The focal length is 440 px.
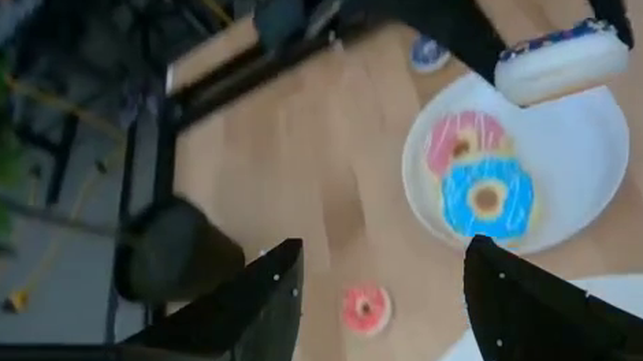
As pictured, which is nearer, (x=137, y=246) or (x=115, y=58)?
(x=137, y=246)

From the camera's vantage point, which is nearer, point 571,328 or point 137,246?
point 571,328

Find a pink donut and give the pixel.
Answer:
(463, 141)

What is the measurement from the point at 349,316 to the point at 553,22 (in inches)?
14.17

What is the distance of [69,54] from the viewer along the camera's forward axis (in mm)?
2304

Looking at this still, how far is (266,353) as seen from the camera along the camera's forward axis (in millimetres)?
71

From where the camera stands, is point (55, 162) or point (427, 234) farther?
point (55, 162)

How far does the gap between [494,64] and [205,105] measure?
1.960 ft

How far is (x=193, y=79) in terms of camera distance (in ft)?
2.437

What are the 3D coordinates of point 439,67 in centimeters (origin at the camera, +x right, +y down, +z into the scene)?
(13.4, -12.8, 49.4)

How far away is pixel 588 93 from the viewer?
374 millimetres

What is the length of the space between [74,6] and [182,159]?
1767 mm

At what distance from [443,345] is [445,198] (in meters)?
0.123

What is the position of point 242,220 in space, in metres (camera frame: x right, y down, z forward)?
(-0.097, 0.050, 0.559)

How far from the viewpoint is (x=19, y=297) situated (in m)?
2.397

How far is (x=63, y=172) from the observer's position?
2750 millimetres

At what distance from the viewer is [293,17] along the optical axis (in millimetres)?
182

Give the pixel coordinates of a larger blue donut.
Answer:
(490, 198)

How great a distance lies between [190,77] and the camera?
2.469ft
